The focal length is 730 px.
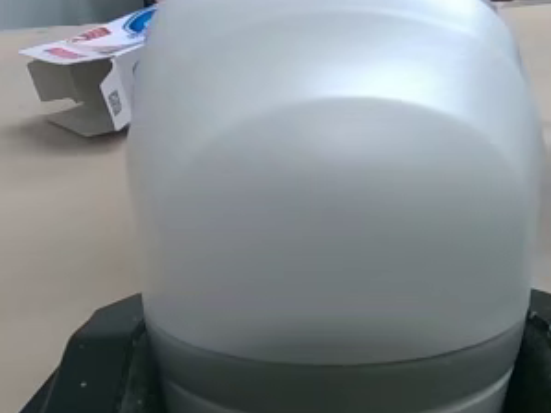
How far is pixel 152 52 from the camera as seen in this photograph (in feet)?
0.26

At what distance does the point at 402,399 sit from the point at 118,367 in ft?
0.09

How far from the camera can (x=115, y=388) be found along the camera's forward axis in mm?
67

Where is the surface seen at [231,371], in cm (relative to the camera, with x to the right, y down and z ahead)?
(-0.4, 1.6, 6.8)

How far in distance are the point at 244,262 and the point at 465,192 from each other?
0.02 metres

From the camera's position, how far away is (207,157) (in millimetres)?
66

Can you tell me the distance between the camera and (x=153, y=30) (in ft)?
0.26

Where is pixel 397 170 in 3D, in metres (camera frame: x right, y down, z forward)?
(0.011, -0.003, 0.063)

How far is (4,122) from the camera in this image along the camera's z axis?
37.9cm

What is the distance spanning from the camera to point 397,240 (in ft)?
0.21

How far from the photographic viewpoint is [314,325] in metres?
0.07

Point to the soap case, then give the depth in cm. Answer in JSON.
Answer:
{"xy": [330, 297], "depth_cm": 6.4}

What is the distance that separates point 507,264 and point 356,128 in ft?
0.06

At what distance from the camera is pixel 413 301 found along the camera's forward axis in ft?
0.21
